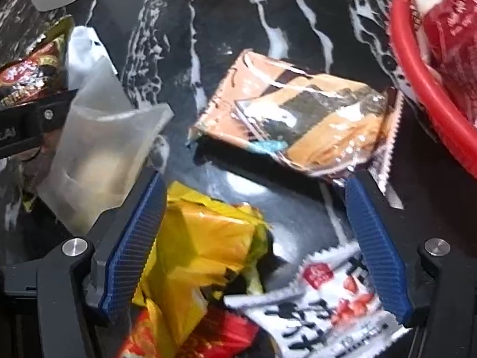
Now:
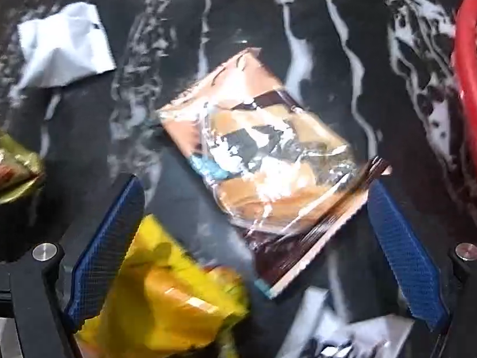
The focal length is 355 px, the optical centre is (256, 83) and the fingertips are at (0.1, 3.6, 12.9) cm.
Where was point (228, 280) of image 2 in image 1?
[254, 213]
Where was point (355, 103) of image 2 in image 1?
[329, 70]
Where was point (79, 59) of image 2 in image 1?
[87, 70]
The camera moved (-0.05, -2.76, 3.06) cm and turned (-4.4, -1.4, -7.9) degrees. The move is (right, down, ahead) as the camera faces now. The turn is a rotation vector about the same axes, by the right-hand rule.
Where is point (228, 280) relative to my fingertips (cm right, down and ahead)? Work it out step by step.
Same point in image 1: (254, 213)
Lens distortion: too large to triangulate
Depth by eye ≈ 11.8 cm
Right of the camera ≈ -1.0 cm
Down from the camera ≈ 7.4 cm
Offset = (right, down, depth) − fingertips = (-1.0, 7.4, 11.8) − (0.1, 3.6, 12.9) = (-1.1, 3.8, -1.1) cm
Between the fingers? no
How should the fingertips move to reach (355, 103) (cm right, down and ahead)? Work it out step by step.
Same point in image 1: (329, 70)
Lens distortion: small
With the camera's turn undone = (329, 70) rotated by (4.4, 1.4, 7.9) degrees = (341, 53)
Parallax in y = 53 − 103 = -50 px
Pixels from centre = 53 − 83 = -30 px
Depth = (focal length × move down − pixels from centre × move ahead) ÷ parallax = (355 × (-2.76) − (-30) × 3.06) ÷ (-50) = (-979.8 − (-91.8)) ÷ (-50) = -888 ÷ (-50) = 17.8 cm
Right of the camera = (x − centre x) × depth ÷ focal length = (355 − 256) × 17.8 ÷ 355 = 5.0 cm
Down from the camera = (y − centre y) × depth ÷ focal length = (103 − 83) × 17.8 ÷ 355 = 1.0 cm
Offset = (right, down, depth) − fingertips = (5.0, 1.0, 17.8) − (0.1, 3.6, 12.9) = (4.9, -2.6, 4.9) cm
Between the fingers? no
